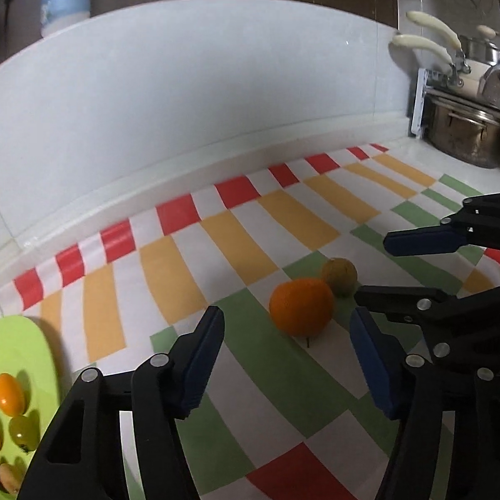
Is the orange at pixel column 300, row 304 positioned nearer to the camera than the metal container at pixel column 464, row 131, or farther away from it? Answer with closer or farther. Closer.
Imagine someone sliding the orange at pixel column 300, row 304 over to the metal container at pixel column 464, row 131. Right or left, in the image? Right.
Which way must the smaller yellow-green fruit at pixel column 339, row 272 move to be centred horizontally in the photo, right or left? Left.
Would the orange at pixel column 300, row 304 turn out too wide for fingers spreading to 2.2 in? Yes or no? No.
